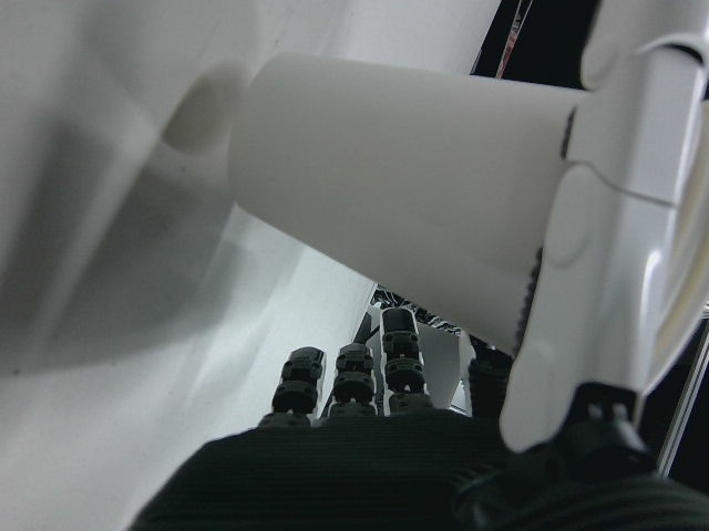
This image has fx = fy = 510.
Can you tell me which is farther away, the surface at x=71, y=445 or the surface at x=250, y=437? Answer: surface at x=71, y=445
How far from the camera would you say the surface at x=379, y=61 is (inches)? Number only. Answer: 11.3
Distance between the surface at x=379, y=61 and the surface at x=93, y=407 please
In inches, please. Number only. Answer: 8.8
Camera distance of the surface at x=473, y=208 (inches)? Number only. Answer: 4.4
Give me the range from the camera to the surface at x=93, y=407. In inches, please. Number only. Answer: 6.4
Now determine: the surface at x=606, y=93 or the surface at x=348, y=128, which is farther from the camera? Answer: surface at x=348, y=128
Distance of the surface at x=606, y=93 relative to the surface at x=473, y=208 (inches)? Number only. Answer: 1.5
